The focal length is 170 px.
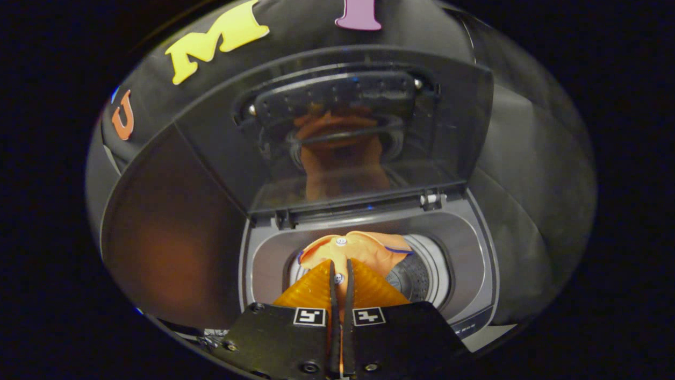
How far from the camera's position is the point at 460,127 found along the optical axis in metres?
0.151

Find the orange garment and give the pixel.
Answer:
(360, 250)

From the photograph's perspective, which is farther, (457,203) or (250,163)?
(457,203)

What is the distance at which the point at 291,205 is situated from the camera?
24.0 cm

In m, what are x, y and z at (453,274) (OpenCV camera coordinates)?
(0.178, 0.150, 0.188)

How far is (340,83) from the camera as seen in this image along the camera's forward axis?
122 millimetres

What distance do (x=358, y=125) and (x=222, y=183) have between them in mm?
199

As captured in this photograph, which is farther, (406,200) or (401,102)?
(406,200)

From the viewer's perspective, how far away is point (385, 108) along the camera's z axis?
142 millimetres

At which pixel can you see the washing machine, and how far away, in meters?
(473, 255), 0.170 meters

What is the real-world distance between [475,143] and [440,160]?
0.200ft

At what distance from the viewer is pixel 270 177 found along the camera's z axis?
20.5cm

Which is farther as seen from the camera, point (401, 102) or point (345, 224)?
point (345, 224)

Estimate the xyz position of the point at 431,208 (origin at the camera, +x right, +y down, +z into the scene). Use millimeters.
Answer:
(139, 31, 227)

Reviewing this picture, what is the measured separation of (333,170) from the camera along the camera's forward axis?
200 millimetres

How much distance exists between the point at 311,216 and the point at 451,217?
21.2 centimetres

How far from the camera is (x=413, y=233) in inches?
10.80

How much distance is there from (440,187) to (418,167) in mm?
61

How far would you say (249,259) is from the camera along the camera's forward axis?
223mm
